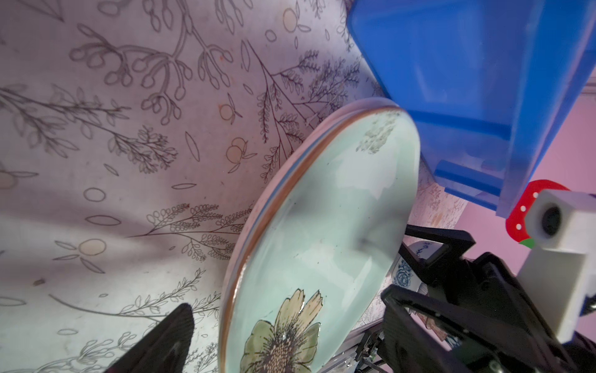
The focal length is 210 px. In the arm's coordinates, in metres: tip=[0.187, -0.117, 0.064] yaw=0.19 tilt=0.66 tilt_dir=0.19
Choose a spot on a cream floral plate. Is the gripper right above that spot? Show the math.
Cream floral plate: pixel (317, 246)
Where the gripper would land: (231, 245)
Gap right in the image ≈ 0.054 m
Gap up in the image ≈ -0.012 m
Image right, in the arm's axes = (cos(yaw), sin(yaw)) = (cos(0.19), sin(0.19)) = (0.982, 0.189)
Image up, in the arm's axes = (-sin(yaw), cos(yaw)) = (-0.189, 0.982)
Move = gap right · image right + gap up · image up = 0.054 · (0.982, 0.189) + (-0.012) · (-0.189, 0.982) = (0.055, -0.002) m
New position = tip + move = (0.187, -0.117) + (0.055, -0.002) = (0.242, -0.119) m
Distance to move = √(0.055² + (-0.002)²) = 0.055 m
Lined up (within 0.02 m)? 0.055 ≥ 0.02, so no
